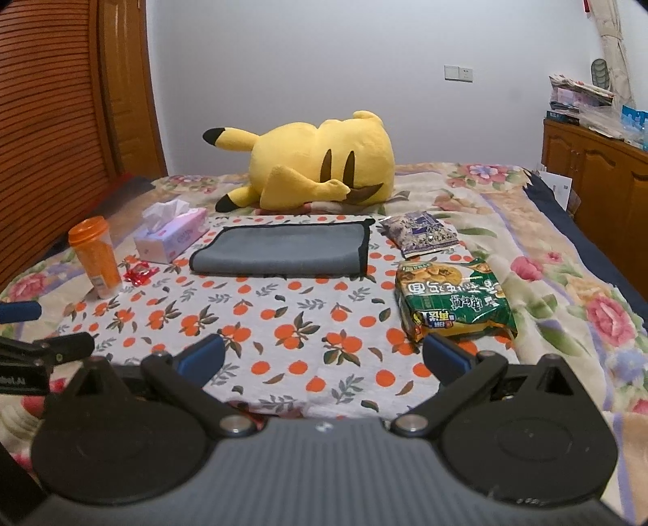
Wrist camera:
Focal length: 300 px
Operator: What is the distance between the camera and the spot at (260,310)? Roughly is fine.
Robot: 40 cm
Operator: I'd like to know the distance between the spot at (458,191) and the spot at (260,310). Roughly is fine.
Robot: 70 cm
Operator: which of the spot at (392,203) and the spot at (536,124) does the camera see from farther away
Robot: the spot at (536,124)
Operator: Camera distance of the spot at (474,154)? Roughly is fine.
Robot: 158 cm
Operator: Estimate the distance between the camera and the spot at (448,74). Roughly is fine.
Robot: 136 cm
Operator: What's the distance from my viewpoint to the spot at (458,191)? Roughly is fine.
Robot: 81 cm
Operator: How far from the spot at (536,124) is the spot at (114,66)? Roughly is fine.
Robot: 266 cm
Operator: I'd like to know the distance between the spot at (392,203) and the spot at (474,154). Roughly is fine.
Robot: 121 cm
